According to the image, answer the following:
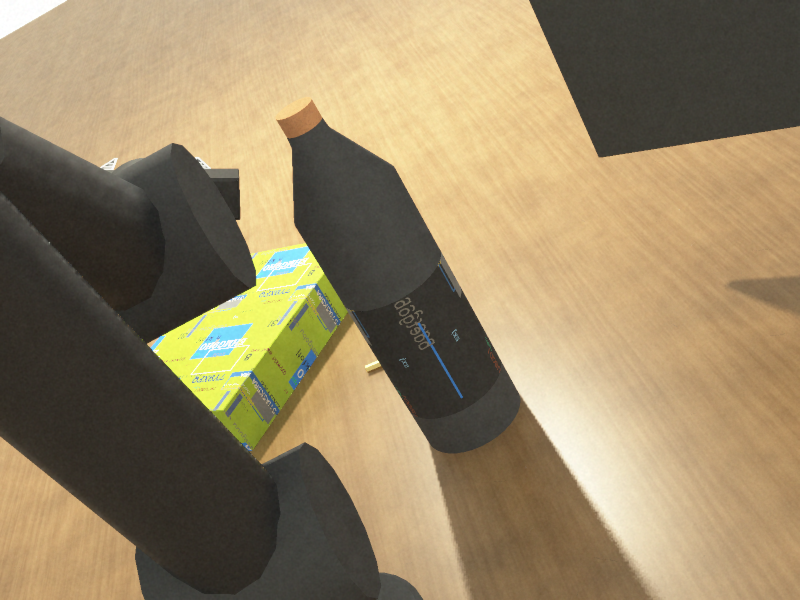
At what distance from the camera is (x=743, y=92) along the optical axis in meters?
0.85

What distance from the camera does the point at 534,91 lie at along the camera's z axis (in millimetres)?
1458

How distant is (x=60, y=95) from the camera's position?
3.12 m

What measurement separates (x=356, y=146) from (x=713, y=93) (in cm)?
29.1

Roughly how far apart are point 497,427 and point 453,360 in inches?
3.04

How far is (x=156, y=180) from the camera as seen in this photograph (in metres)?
0.67

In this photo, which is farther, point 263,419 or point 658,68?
point 263,419

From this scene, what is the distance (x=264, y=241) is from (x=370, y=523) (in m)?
0.67

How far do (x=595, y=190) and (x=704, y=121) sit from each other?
274mm

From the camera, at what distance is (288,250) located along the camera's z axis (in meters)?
1.27

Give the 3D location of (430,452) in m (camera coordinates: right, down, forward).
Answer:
(0.026, 0.129, 0.921)

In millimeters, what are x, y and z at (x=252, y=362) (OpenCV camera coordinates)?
(-146, 62, 1083)

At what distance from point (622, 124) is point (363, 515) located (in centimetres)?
39.4

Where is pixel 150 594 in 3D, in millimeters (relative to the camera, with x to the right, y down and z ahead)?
(-148, 175, 647)

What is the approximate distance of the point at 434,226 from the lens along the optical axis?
1.27 metres

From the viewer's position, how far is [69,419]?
1.688 feet

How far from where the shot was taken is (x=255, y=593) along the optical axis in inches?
25.17

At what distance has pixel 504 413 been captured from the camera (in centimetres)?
89.5

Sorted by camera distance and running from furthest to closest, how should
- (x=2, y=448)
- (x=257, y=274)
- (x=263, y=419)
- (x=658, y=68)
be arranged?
(x=2, y=448), (x=257, y=274), (x=263, y=419), (x=658, y=68)

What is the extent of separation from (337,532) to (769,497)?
28.2 cm

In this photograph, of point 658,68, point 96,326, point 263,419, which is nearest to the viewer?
point 96,326
